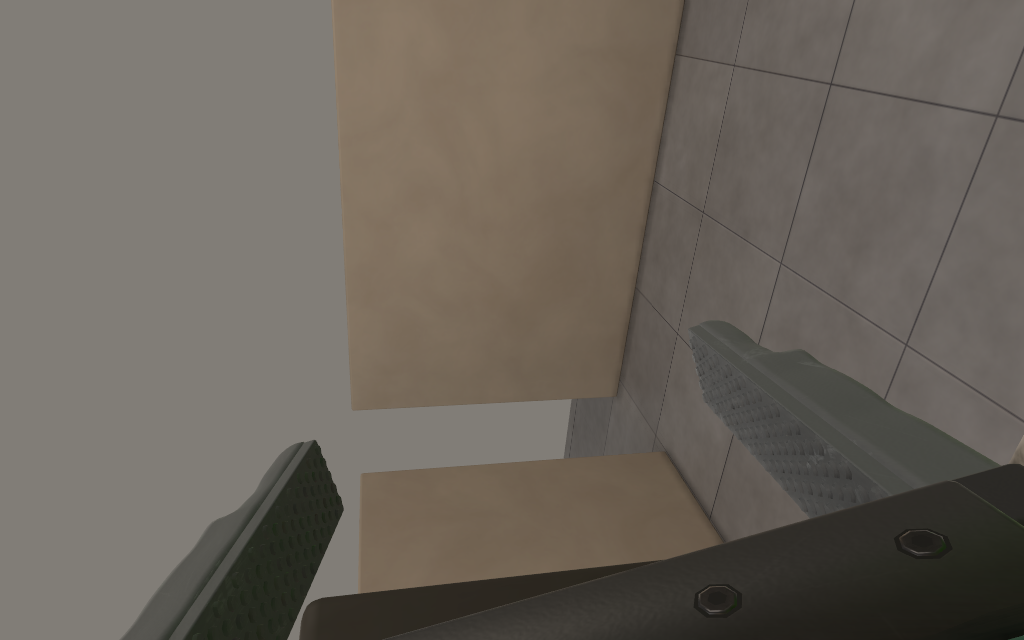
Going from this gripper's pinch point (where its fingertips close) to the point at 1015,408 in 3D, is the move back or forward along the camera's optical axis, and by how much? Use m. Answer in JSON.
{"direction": "forward", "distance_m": 1.002}

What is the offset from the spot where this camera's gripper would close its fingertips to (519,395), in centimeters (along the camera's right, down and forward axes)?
(3.7, 33.7, 287.3)

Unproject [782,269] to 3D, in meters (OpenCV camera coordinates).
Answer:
(0.797, -0.149, 1.858)

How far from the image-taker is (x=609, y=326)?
9.773ft

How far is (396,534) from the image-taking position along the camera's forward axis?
6.996ft

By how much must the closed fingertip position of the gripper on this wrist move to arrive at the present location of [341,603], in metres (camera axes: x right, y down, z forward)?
(-0.067, 0.083, 0.067)

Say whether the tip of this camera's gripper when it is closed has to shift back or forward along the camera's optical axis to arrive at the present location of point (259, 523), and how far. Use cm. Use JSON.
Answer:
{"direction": "back", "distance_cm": 4.4}

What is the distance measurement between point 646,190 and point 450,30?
40.55 inches

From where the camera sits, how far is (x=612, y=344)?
302.8 cm

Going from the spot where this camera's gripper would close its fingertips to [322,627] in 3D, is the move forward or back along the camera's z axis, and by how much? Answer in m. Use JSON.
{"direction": "forward", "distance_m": 0.057}

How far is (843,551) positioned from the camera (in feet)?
0.210

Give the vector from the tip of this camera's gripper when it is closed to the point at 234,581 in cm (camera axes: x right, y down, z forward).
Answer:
(-5.4, 2.2, -6.1)

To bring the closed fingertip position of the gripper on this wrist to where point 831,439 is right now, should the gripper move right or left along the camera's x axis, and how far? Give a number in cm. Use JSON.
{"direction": "right", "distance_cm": 5.3}

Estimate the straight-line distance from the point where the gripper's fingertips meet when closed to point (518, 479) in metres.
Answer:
2.316

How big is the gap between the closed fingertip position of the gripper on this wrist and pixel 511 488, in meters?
2.275

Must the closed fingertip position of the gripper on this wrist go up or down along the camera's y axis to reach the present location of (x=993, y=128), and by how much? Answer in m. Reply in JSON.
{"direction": "up", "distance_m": 0.398}

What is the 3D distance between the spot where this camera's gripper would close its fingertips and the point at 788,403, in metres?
0.084

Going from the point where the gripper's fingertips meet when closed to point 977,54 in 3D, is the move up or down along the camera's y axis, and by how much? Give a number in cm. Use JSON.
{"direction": "up", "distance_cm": 55.2}

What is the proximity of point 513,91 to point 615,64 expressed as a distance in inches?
16.24

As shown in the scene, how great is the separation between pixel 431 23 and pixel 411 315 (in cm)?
116.3
